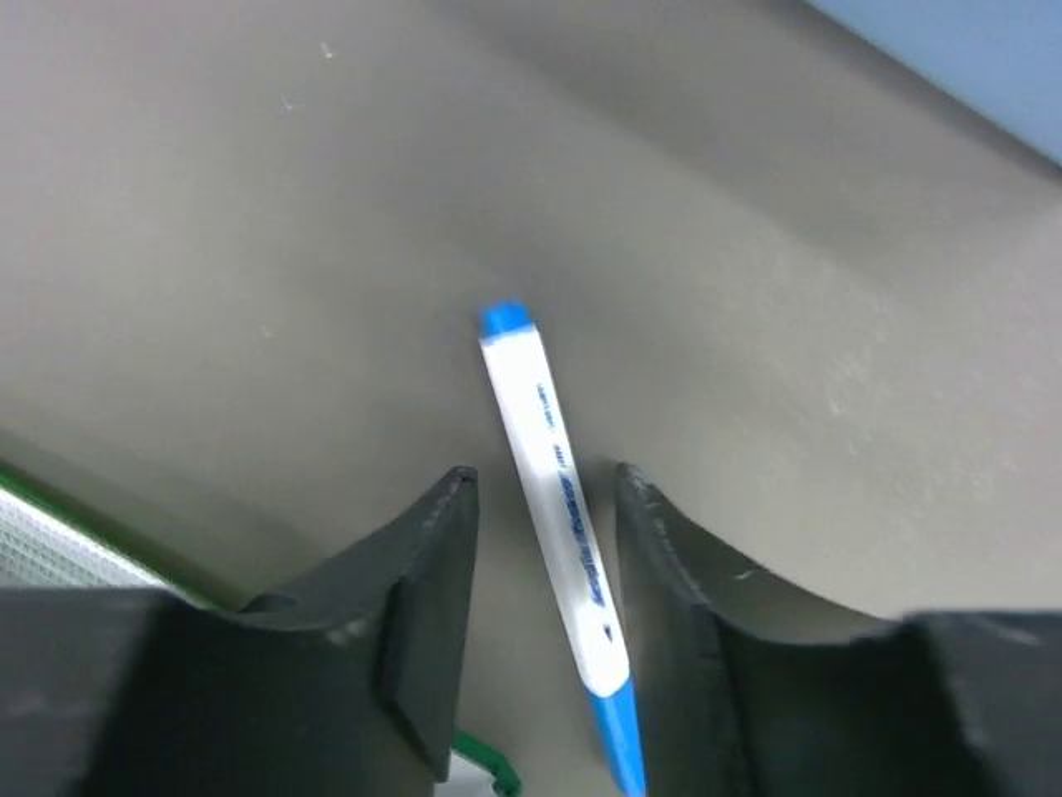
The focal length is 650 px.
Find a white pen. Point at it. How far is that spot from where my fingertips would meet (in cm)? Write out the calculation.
Where the fingertips would meet: pixel (543, 483), depth ≈ 14.9 cm
White pen: pixel (510, 341), depth ≈ 13.7 cm
Forward = object depth - fingertip depth = 13.7 - 14.9 = -1.2 cm
Right of the fingertips ≈ -0.7 cm
Down from the fingertips ≈ -3.1 cm
Distance = sqrt(forward^2 + right^2 + down^2) = sqrt((-1.2)^2 + (-0.7)^2 + (-3.1)^2) = 3.4 cm
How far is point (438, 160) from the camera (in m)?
0.142
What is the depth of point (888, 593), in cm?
14.7
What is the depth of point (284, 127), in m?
0.145
